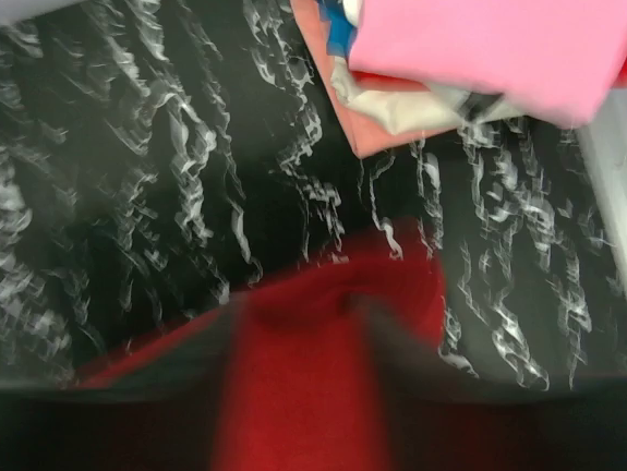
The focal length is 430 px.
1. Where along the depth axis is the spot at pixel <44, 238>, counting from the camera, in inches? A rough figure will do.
17 in.
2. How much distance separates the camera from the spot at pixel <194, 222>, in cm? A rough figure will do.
43 cm.
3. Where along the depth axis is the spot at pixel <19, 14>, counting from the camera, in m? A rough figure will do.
0.44 m.
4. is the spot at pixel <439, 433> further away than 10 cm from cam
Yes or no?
No.
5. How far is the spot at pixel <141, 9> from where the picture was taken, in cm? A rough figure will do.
43 cm.
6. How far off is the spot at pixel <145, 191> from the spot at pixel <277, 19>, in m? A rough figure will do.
0.22 m.
